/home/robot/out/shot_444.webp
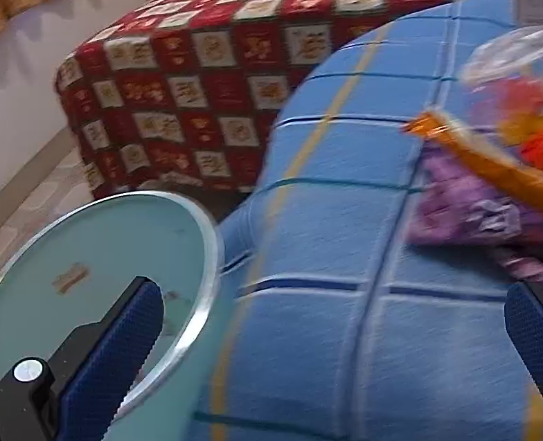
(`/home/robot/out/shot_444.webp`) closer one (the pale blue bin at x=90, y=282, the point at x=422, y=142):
point at x=422, y=142
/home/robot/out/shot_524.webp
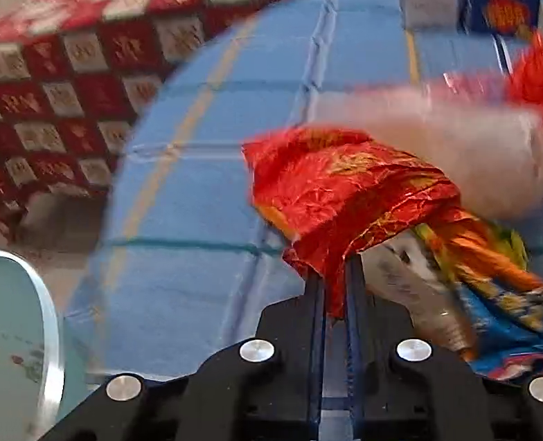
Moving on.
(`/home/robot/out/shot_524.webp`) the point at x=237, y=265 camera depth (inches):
8.1
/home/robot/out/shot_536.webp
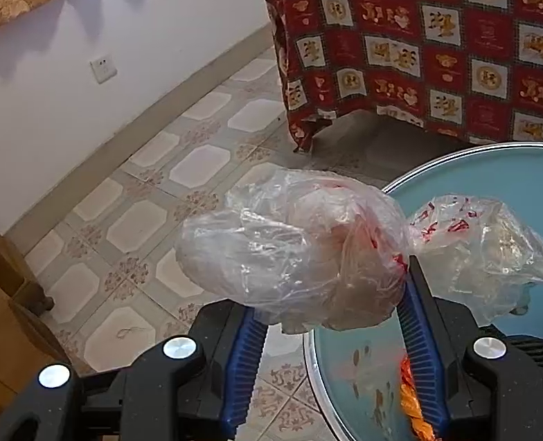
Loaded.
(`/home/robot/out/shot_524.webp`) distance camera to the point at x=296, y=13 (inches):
16.2
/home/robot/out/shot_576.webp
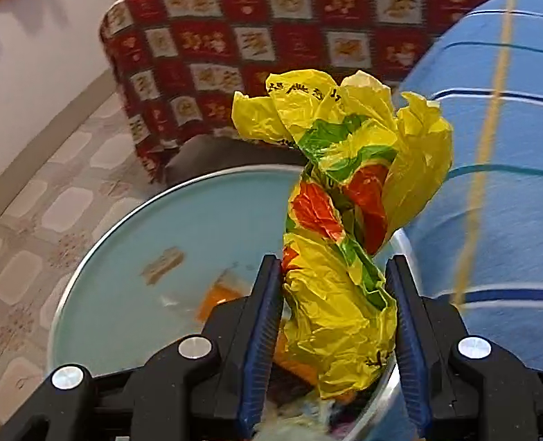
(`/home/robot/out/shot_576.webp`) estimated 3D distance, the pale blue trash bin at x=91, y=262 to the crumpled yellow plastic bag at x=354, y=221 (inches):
8.7
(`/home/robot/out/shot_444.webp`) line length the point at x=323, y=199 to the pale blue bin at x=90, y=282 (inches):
10.1
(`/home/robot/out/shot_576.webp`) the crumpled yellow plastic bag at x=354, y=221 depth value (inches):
4.7
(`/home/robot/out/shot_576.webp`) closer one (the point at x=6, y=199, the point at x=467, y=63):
point at x=467, y=63
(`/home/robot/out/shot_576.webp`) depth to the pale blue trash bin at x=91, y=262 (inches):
11.0
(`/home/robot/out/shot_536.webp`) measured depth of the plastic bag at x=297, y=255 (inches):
3.8
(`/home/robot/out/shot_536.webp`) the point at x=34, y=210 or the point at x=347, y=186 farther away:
point at x=34, y=210
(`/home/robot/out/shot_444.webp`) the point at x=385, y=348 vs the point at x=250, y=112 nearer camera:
point at x=385, y=348
